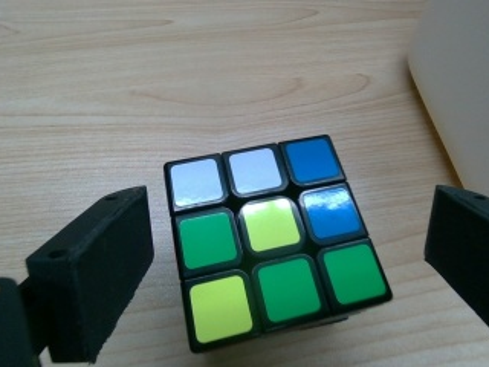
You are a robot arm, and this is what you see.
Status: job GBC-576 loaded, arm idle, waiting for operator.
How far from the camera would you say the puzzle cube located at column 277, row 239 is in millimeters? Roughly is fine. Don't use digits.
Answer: Ninety-five millimetres.
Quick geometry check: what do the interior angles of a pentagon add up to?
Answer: The interior angles of a pentagon add up to 540 degrees.
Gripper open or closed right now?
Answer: Open
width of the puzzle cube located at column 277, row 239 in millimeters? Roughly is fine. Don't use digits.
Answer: Fifty-four millimetres.
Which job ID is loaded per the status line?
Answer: GBC-576
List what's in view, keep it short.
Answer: A puzzle cube, a wood-grain surface, black gripper fingers and a pale object at the right edge.
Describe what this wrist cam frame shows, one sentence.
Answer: A puzzle cube with a mixed-up top face sits on a light wood-grain surface between two black gripper fingers, with a pale object at the upper right edge.
